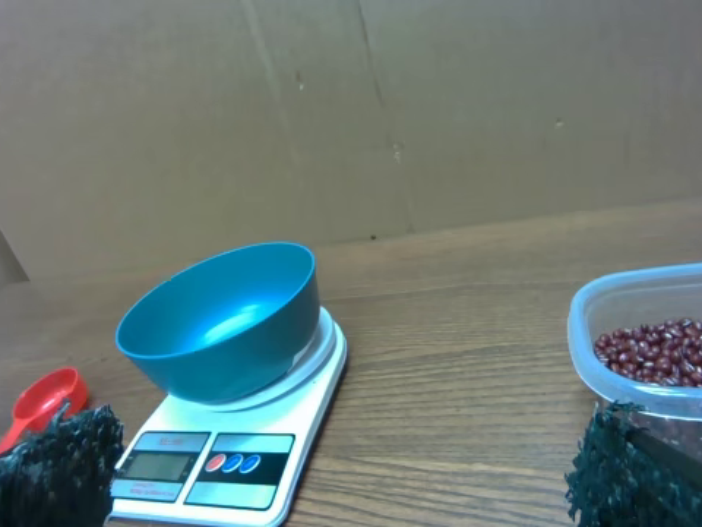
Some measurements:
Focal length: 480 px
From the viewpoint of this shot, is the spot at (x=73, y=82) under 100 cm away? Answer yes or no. yes
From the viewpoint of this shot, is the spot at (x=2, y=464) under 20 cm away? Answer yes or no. yes
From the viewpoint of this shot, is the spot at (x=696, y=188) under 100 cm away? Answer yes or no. yes
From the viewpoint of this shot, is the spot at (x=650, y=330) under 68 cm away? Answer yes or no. yes
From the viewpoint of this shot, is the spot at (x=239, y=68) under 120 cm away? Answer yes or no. yes
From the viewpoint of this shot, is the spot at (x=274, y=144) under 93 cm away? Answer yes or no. yes
